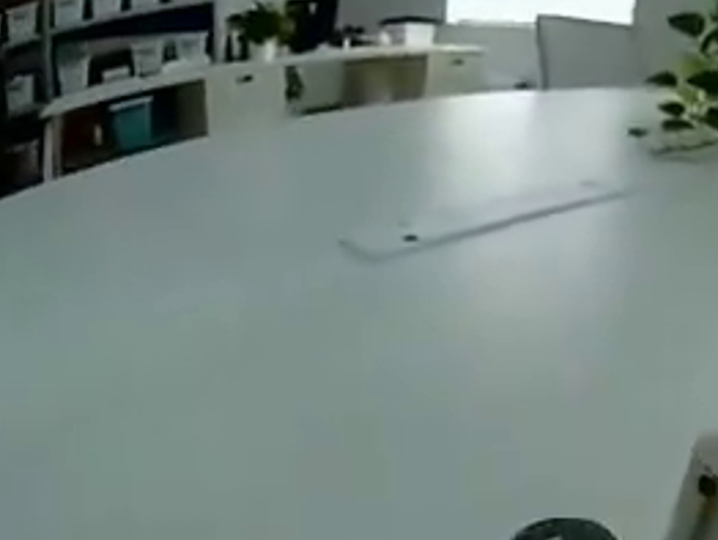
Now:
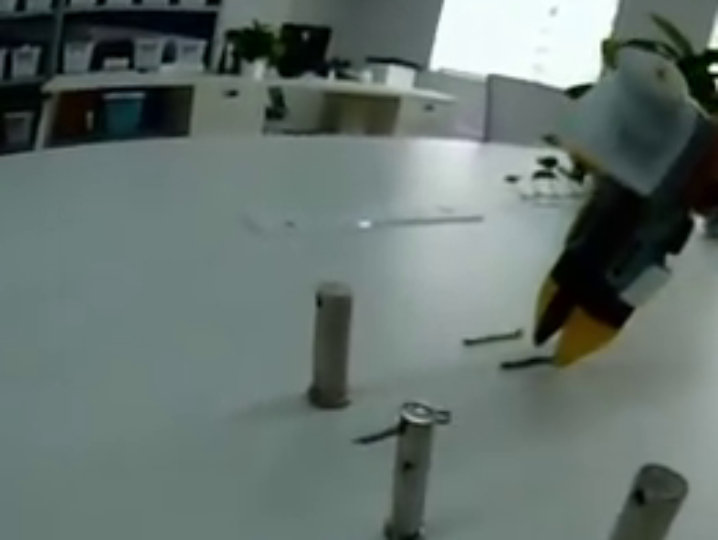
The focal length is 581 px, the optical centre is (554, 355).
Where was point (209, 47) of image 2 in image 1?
[211, 38]
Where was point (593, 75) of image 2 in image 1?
[626, 5]
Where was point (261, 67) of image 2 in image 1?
[272, 47]
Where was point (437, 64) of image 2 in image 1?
[454, 16]
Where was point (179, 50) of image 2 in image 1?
[180, 47]
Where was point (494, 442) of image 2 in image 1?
out of view
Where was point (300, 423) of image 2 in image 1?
out of view
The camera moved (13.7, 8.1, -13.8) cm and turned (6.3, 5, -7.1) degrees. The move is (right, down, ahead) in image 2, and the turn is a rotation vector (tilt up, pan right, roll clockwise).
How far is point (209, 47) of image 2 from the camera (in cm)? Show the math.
In image 1: (211, 38)
Lens distortion: too large to triangulate
Estimated depth: about 401.1 cm
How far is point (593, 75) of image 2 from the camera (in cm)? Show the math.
In image 1: (626, 5)
Lens distortion: too large to triangulate
Estimated depth: about 322.9 cm
